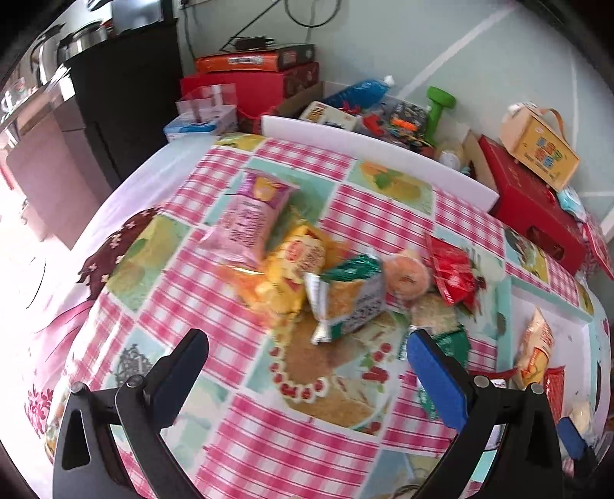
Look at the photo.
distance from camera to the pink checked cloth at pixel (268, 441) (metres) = 0.14
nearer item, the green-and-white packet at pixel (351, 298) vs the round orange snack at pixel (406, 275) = green-and-white packet
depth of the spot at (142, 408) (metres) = 0.05
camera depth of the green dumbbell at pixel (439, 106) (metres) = 0.39
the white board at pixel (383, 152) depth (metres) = 0.31
